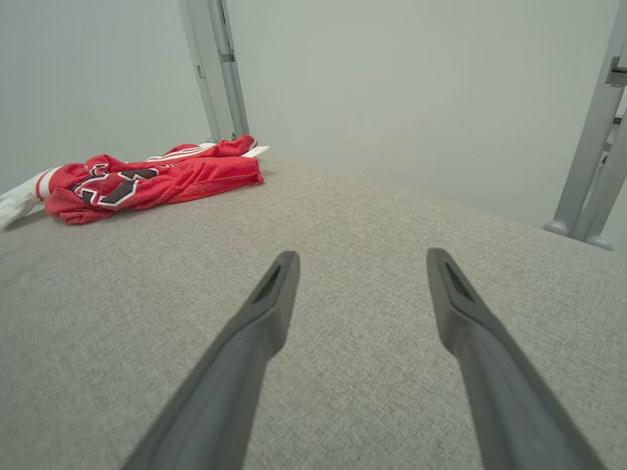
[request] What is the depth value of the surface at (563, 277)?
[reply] 0.215 meters
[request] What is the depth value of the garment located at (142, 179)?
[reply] 0.390 meters
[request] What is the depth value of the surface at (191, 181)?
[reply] 0.390 meters
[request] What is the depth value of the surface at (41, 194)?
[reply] 0.396 meters
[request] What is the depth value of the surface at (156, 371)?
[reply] 0.191 meters
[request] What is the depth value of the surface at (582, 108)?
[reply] 0.432 meters
